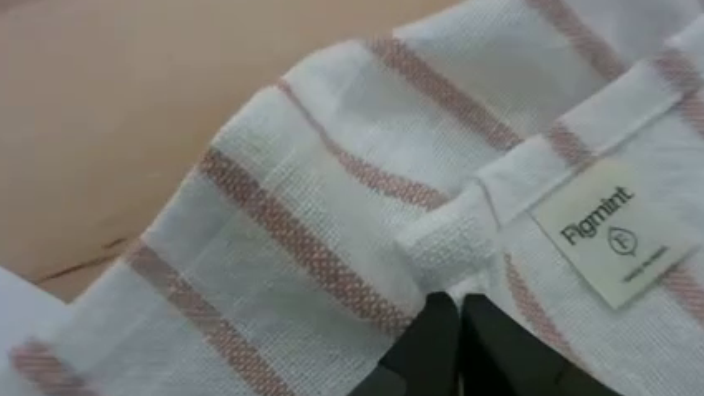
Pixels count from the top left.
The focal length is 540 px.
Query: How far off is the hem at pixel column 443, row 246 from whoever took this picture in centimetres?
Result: 12 cm
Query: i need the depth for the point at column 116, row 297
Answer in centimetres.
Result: 13 cm
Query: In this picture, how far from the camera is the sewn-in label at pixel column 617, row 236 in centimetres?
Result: 14 cm
